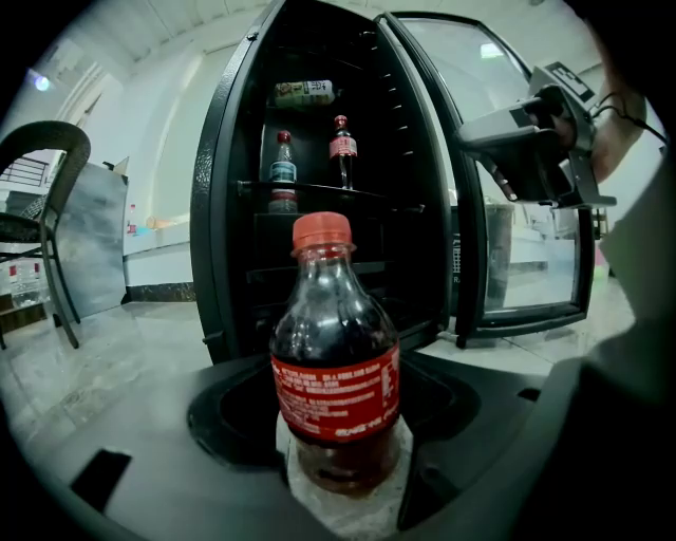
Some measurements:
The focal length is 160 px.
Query: Estimate depth: the fridge seen at column 228, row 212. In centimetres, please.
Result: 12.8 cm
Query: Checking: how far is the cola bottle seen at column 341, row 146 from my camera right now? In centimetres, please.
Result: 29.0 cm
Query: I want to know how far the spot at pixel column 484, row 298 is from the camera. In centimetres, please.
Result: 20.8 cm
Query: Depth estimate for the spot at pixel column 435, row 152, please. In centimetres, please.
Result: 24.1 cm
Query: So how far is the cola bottle seen at column 341, row 146 from the fridge seen at column 228, row 212? In centimetres, please.
Result: 28.8 cm
Query: what depth is the spot at pixel column 206, row 316 at
In centimetres, please.
Result: 11.8 cm
Query: Tell me the distance from the viewpoint to the spot at pixel column 463, row 188. In centimetres, please.
Result: 20.0 cm
Query: How far into the scene is the spot at pixel column 436, row 321, counting from the camera? In centimetres, please.
Result: 25.5 cm
